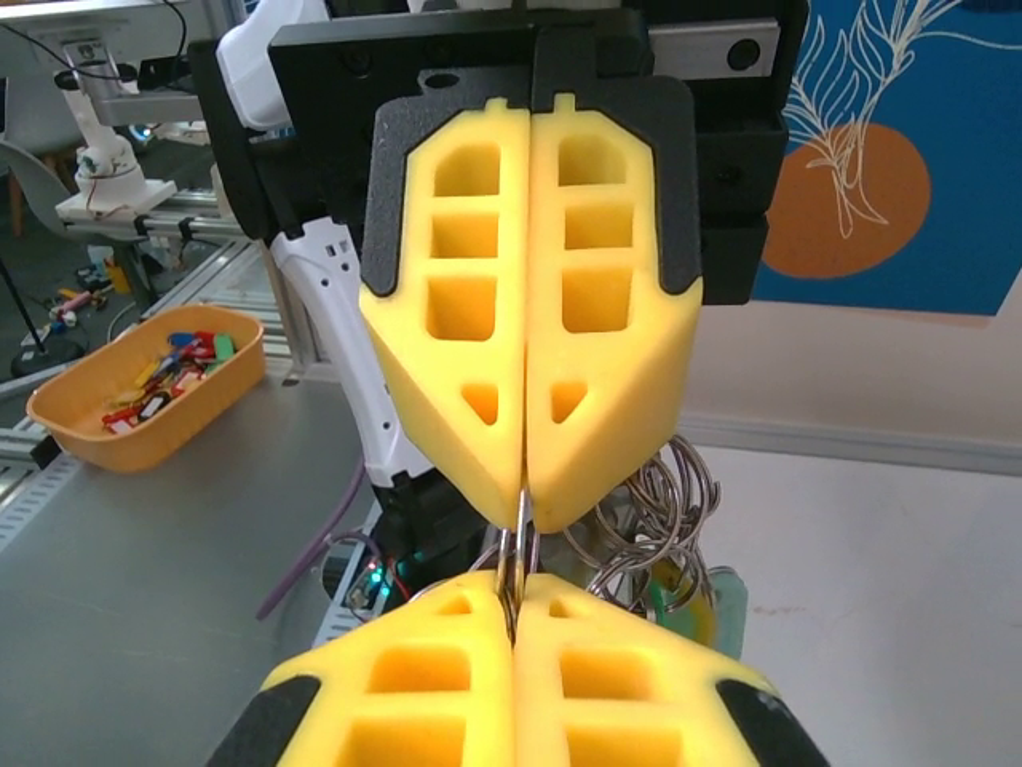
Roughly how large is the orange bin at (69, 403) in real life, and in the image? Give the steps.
Physical span: about 25.0 cm
Opposite edges: (63, 448), (259, 323)
Apparent span = sqrt((259 - 63)^2 + (448 - 323)^2) = 232 px
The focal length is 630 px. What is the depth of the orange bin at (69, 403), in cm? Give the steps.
Distance from the camera = focal length * physical span / apparent span = 630 * 25.0 / 232 = 67.9 cm
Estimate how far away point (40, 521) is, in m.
0.619
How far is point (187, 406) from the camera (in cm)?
67.8
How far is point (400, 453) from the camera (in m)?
0.448
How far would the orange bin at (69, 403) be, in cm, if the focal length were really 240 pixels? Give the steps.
Distance from the camera = focal length * physical span / apparent span = 240 * 25.0 / 232 = 25.9 cm
